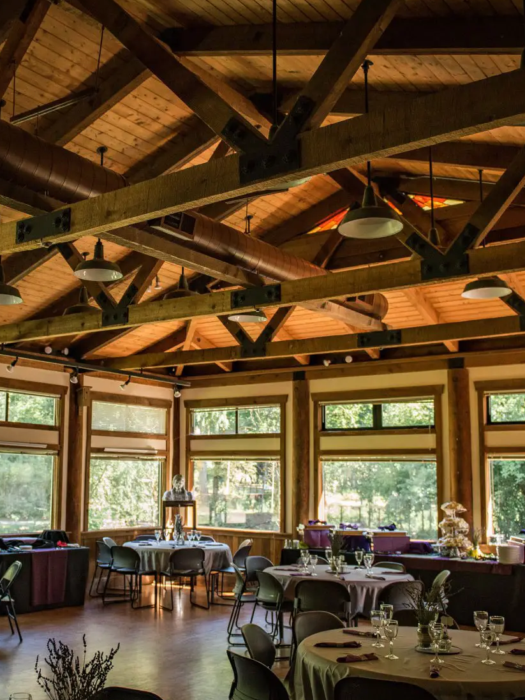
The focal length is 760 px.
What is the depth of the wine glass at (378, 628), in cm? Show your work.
Endpoints: (377, 610), (377, 647)
Actual span ≈ 23.2 cm
Span in the image = 647 - 610 = 37 px
Depth = focal length * actual span / span in the image = 760 * 23.2 / 37 = 476.5 cm
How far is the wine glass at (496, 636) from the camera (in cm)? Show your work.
Endpoints: (496, 615), (495, 653)
Actual span ≈ 23.0 cm
Span in the image = sqrt((496 - 495)^2 + (653 - 615)^2) = 38 px
Depth = focal length * actual span / span in the image = 760 * 23.0 / 38 = 460.0 cm
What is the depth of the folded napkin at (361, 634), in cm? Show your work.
Endpoints: (342, 630), (379, 637)
Actual span ≈ 25.2 cm
Span in the image = sqrt((379 - 342)^2 + (637 - 630)^2) = 38 px
Depth = focal length * actual span / span in the image = 760 * 25.2 / 38 = 504.0 cm
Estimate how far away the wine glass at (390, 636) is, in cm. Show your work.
Endpoints: (390, 619), (389, 659)
Actual span ≈ 23.8 cm
Span in the image = sqrt((390 - 389)^2 + (659 - 619)^2) = 40 px
Depth = focal length * actual span / span in the image = 760 * 23.8 / 40 = 452.2 cm
